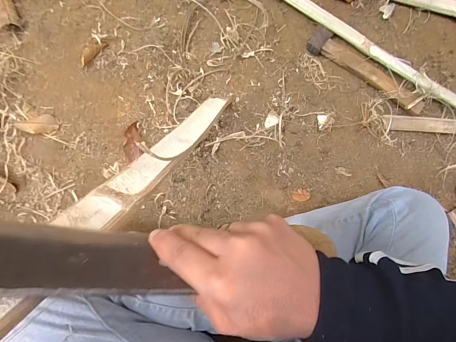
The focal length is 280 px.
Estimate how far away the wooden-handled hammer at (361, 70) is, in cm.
56.6
